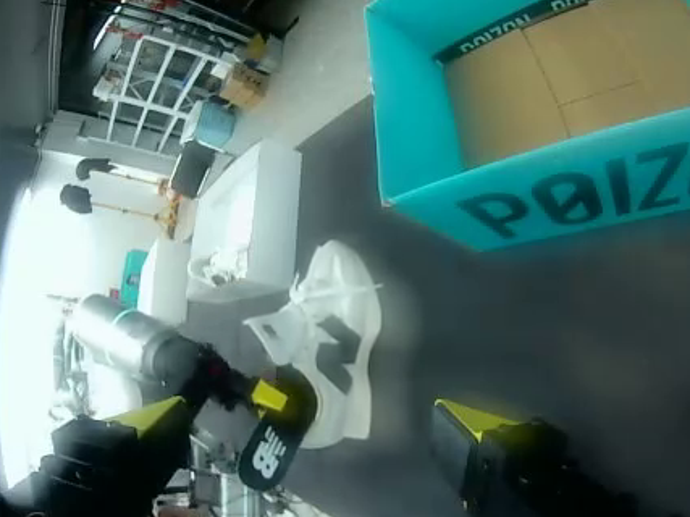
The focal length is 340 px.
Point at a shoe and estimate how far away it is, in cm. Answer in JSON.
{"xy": [322, 333], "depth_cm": 42.2}
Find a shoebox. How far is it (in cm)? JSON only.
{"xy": [244, 88], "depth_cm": 285.6}
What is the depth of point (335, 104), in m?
1.977
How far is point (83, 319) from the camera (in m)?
0.461
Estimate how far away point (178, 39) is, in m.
2.428
